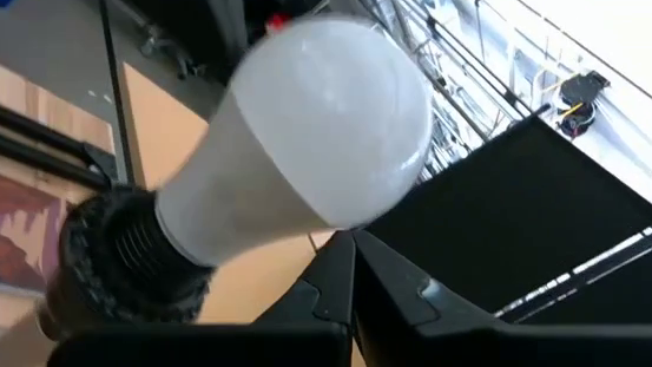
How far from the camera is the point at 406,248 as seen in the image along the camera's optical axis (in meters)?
1.25

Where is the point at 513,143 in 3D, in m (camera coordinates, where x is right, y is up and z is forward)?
(0.621, 0.133, 1.279)

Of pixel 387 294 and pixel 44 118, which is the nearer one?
pixel 387 294

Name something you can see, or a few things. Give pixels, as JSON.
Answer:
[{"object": "globe", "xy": [323, 118]}, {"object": "black socket", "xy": [111, 260]}]

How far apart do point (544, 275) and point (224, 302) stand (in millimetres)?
848

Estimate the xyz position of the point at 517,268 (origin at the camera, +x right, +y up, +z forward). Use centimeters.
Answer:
(53.2, -23.7, 108.0)

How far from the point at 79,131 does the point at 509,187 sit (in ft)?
3.79

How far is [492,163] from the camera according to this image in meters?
1.27

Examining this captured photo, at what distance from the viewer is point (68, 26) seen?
2.39m

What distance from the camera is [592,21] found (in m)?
3.21

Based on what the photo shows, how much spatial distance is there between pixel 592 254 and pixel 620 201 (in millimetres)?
173

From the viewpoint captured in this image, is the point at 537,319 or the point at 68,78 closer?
the point at 537,319

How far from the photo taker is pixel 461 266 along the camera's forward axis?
1.15 meters

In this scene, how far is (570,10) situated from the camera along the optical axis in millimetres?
3320

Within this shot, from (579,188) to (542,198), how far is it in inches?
3.85

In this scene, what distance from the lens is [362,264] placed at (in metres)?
0.08

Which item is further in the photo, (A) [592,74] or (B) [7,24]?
(A) [592,74]

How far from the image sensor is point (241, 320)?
0.71 metres
